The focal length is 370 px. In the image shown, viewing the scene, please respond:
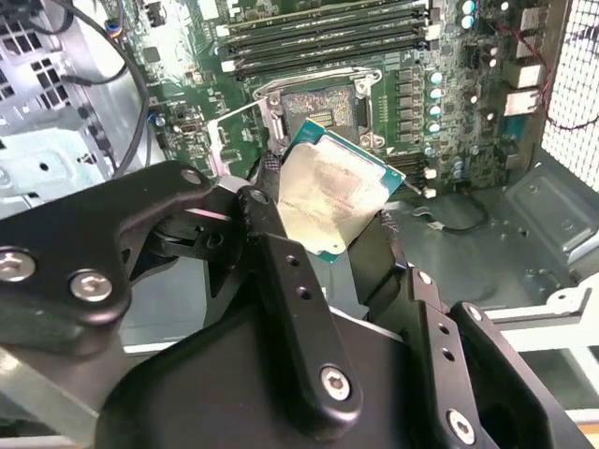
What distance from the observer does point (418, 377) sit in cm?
7.7

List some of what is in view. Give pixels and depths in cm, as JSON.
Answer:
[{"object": "chip", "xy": [333, 196], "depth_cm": 14.4}]

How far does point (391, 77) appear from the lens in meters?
0.29

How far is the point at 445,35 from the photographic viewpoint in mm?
271

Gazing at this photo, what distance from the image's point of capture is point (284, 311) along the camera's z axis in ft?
0.23

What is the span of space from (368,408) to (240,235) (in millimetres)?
54

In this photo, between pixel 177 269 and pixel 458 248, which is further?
pixel 177 269

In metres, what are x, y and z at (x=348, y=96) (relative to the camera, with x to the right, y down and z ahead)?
(0.040, -0.100, 0.295)

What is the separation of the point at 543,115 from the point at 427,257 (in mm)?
134

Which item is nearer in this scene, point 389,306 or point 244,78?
point 389,306

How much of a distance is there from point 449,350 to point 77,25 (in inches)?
13.33

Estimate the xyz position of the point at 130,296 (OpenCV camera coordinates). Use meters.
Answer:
(-0.029, 0.013, 0.063)

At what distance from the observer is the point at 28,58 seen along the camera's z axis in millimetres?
271

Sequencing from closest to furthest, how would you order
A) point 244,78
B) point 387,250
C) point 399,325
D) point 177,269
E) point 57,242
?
point 57,242
point 399,325
point 387,250
point 244,78
point 177,269

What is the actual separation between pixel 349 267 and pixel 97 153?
0.20 m

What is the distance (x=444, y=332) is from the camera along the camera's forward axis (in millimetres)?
94

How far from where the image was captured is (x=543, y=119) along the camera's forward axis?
271 millimetres

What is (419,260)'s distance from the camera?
0.956 feet
